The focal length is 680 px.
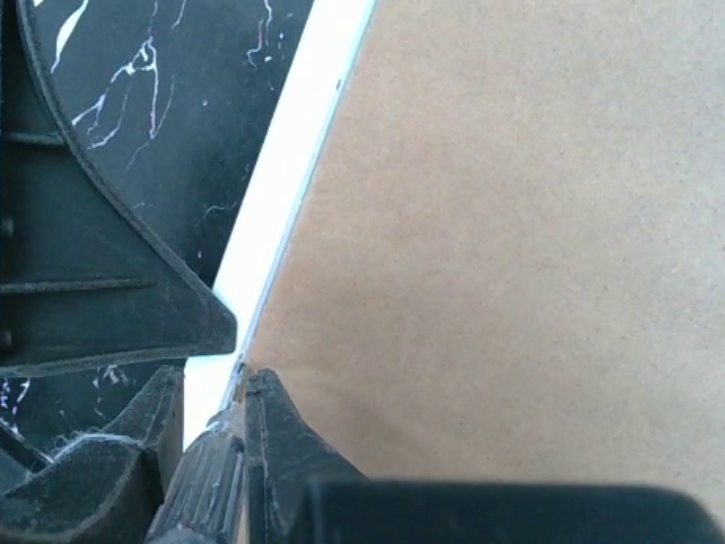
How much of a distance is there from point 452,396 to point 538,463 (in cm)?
2.8

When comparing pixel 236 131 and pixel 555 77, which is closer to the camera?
pixel 555 77

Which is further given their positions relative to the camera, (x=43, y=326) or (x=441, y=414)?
(x=441, y=414)

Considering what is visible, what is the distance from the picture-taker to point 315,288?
0.706 feet

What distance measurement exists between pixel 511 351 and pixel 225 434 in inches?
3.80

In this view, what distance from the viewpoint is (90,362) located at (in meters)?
0.18

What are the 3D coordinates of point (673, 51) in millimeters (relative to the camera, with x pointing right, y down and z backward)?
(77, -55, -189)

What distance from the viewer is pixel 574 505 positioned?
3.5 cm

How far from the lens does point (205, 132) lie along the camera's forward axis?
0.840 feet

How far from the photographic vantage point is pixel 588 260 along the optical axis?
0.626 ft

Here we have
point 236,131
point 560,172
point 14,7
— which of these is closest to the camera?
point 14,7

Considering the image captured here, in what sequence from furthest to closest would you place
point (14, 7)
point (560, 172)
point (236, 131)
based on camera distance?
1. point (236, 131)
2. point (560, 172)
3. point (14, 7)

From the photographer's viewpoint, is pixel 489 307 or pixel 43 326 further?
pixel 489 307

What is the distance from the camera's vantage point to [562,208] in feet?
0.64

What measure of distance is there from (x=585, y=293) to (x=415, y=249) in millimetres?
47

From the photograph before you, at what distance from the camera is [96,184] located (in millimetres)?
174

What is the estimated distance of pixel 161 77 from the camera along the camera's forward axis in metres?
0.27

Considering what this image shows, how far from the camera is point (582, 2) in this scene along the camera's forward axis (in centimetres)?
19.6

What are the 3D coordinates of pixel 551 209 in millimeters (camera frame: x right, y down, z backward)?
(50, -16, -195)

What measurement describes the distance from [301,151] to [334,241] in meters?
0.03

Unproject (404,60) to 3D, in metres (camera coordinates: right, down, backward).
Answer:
(0.012, -0.063, -0.211)

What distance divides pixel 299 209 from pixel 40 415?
0.15m

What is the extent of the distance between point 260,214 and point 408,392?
0.07 meters
